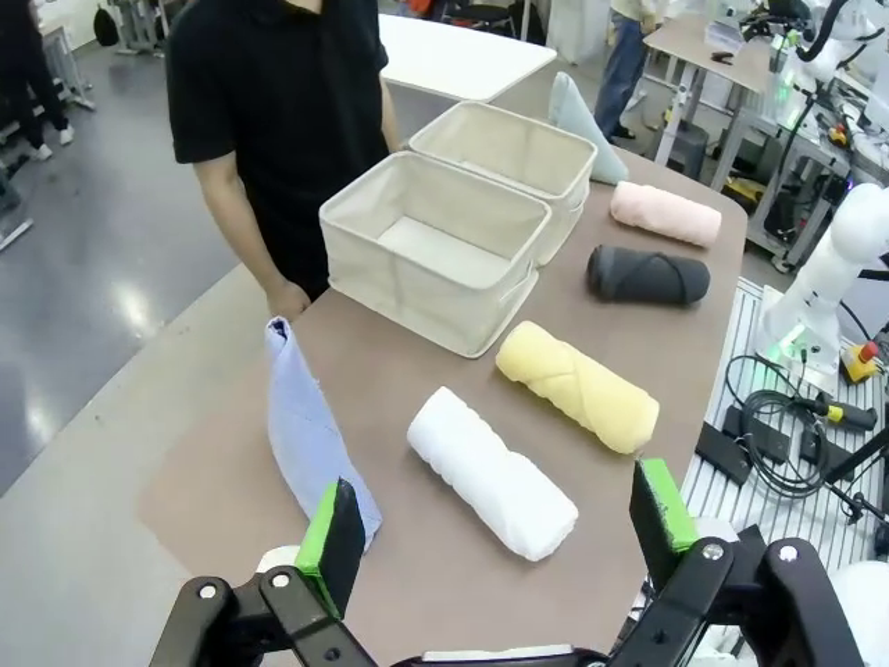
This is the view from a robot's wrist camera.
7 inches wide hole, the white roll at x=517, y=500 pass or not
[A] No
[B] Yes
[B] Yes
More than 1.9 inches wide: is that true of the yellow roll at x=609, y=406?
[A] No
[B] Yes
[B] Yes
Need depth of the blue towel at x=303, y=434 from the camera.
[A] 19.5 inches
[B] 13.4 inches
[A] 19.5 inches
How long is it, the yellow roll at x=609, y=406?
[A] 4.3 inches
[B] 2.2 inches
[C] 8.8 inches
[C] 8.8 inches
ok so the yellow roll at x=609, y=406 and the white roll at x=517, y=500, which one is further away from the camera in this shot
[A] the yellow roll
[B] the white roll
[A] the yellow roll
